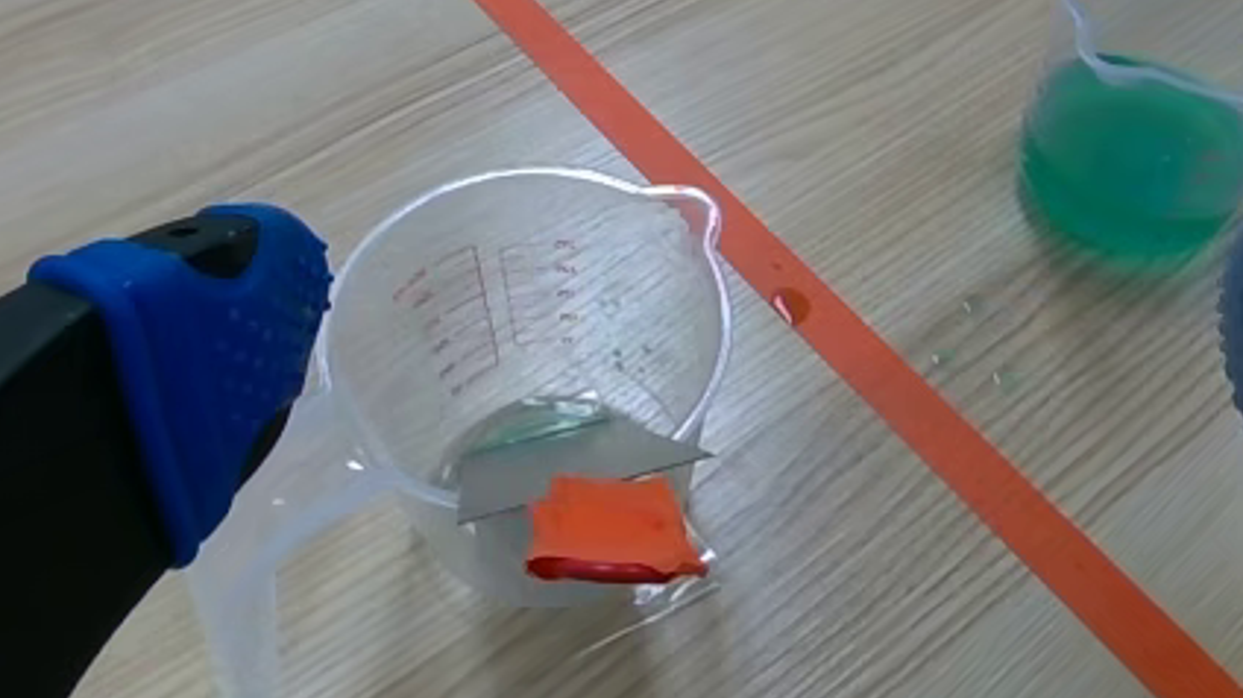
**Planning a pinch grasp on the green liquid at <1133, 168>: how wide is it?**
6.9 centimeters

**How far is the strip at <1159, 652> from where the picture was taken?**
30.0 centimeters.

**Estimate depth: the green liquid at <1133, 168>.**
Depth: 35.2 centimeters.

